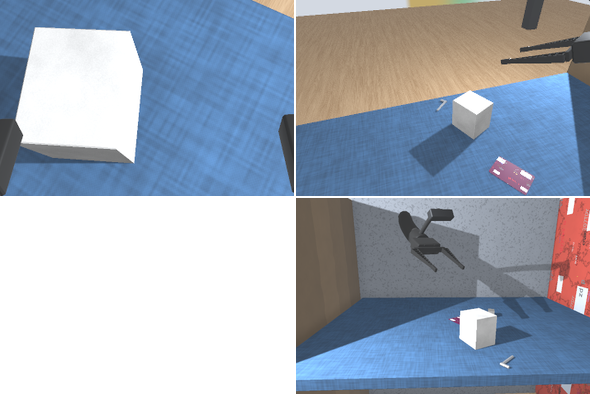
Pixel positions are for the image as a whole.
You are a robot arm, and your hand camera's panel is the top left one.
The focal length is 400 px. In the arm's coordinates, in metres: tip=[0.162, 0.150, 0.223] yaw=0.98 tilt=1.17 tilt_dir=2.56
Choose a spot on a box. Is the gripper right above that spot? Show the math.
Box: at (81, 95)
Where the gripper would land if lowered straight down: (172, 174)
Gap right in the picture: about -0.055 m
Gap up in the picture: about 0.043 m
Picture right, in the arm's axes = (cos(yaw), sin(yaw)) = (cos(0.98), sin(0.98)) = (0.557, 0.830)
Picture up, in the arm's axes = (-sin(yaw), cos(yaw)) = (-0.830, 0.557)
Move = gap right * picture right + gap up * picture up = -0.055 * (0.557, 0.830) + 0.043 * (-0.830, 0.557) = (-0.066, -0.022) m
Goal = tip + move = (0.162, 0.150) + (-0.066, -0.022) = (0.096, 0.128) m
Length of the move = sqrt((-0.066)^2 + (-0.022)^2) = 0.070 m
Lined up (within 0.02 m)? 0.070 >= 0.02, so no
